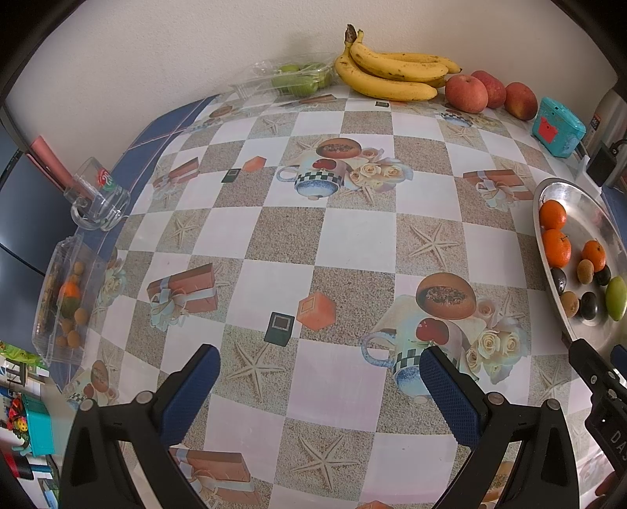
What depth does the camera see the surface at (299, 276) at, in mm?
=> The camera is 198 mm from the surface at (299, 276).
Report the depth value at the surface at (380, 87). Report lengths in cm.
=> I'd say 27.4 cm.
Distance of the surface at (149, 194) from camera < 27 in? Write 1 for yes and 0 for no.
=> 1
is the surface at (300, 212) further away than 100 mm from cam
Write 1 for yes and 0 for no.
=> 1
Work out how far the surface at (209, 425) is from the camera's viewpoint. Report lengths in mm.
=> Approximately 156 mm.
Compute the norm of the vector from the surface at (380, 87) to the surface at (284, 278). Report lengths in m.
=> Roughly 0.322 m in a straight line.
